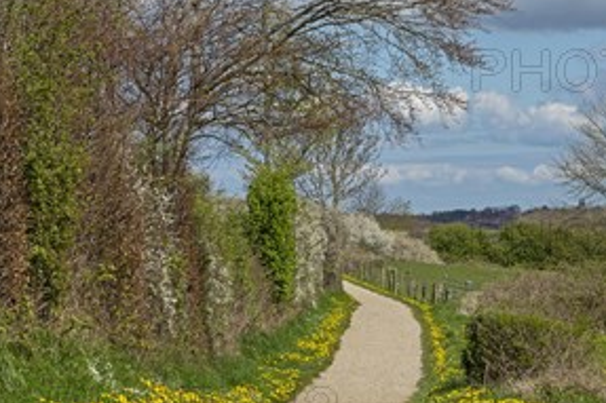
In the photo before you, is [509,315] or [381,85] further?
[381,85]

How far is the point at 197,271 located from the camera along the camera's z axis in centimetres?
1961

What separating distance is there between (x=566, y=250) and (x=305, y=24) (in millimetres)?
39070

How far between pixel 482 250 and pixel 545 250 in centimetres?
1131

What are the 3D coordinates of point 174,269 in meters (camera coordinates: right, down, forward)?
(-1.82, 0.95, 18.08)

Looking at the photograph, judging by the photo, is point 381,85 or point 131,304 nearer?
point 131,304

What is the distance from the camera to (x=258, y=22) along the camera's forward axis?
24468mm

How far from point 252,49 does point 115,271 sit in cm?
889

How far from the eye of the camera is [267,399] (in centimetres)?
1763

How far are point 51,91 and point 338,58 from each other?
40.3 feet

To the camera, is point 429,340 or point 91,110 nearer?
point 91,110

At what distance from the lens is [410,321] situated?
38.0 meters

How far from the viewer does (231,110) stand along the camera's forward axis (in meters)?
24.2

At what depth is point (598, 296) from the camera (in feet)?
144

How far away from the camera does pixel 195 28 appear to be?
2180 centimetres

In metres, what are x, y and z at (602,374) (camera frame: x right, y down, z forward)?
(3.99, 2.30, 17.34)

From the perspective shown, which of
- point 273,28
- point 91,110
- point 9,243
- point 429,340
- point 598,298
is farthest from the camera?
point 598,298

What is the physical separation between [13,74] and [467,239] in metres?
66.8

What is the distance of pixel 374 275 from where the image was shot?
67958mm

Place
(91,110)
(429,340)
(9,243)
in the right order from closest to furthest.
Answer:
(9,243) → (91,110) → (429,340)

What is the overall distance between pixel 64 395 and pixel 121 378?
2061mm

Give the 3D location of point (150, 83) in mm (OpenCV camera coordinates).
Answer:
(-2494, -1938, 20798)

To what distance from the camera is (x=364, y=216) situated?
75.1m
